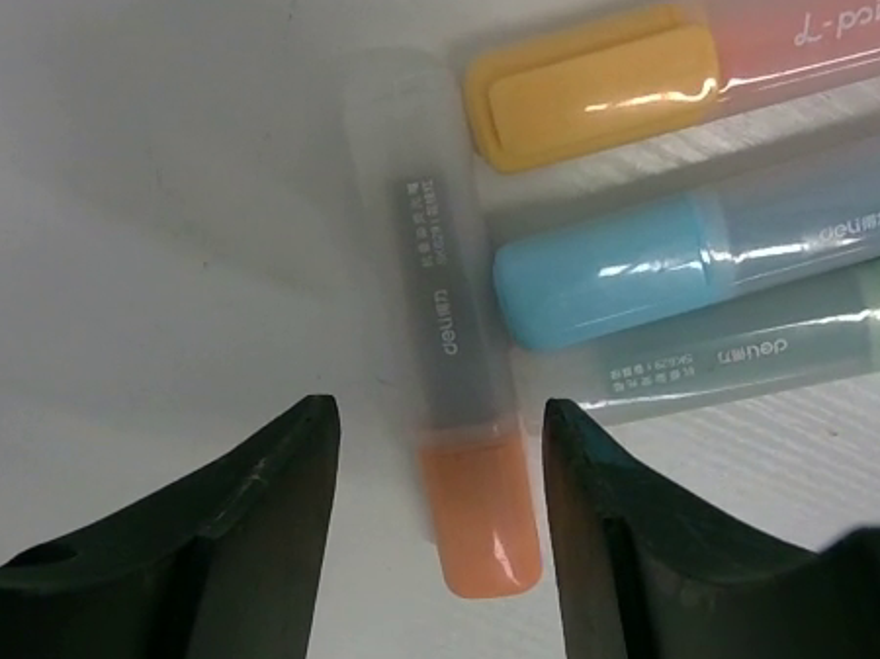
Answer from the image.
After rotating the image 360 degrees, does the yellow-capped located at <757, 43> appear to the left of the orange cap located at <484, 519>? No
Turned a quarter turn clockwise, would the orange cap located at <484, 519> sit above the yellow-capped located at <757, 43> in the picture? Yes
